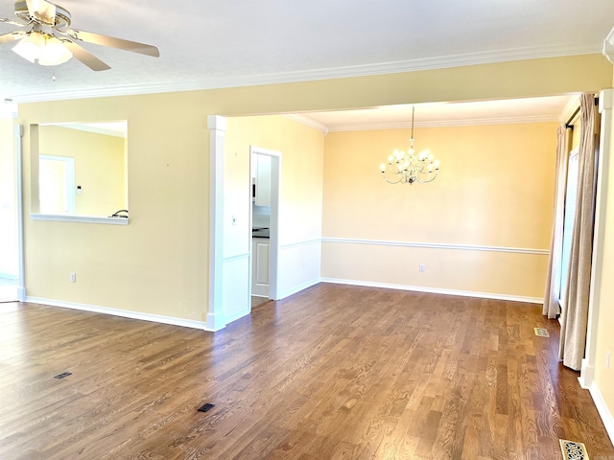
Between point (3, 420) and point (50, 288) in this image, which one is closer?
point (3, 420)

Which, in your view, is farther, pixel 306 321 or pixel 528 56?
pixel 306 321

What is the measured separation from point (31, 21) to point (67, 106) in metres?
3.22

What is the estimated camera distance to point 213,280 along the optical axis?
182 inches

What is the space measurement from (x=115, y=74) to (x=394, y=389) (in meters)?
3.89

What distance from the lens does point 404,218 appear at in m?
6.95

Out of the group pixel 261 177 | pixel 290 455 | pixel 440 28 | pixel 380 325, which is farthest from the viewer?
pixel 261 177

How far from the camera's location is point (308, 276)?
710 centimetres

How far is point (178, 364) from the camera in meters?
3.71

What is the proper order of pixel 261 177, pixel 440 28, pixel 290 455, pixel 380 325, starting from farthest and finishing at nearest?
pixel 261 177 → pixel 380 325 → pixel 440 28 → pixel 290 455

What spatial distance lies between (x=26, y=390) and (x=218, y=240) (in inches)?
83.5

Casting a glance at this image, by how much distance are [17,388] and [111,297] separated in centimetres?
205

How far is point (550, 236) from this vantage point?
6051 millimetres

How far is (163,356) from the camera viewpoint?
387 centimetres

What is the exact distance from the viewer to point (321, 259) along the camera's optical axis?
7531 mm

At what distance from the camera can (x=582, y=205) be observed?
3547 mm

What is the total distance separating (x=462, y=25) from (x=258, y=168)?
13.6 feet

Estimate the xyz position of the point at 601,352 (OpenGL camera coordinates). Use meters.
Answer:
(2.11, -0.88, -3.08)

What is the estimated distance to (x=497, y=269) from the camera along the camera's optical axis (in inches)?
252

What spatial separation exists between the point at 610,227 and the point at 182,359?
352cm

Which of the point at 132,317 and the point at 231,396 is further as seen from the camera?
the point at 132,317

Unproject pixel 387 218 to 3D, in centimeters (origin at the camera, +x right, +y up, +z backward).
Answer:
(132, 18, -706)

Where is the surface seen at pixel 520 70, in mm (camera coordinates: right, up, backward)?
(1662, 1244, -3336)
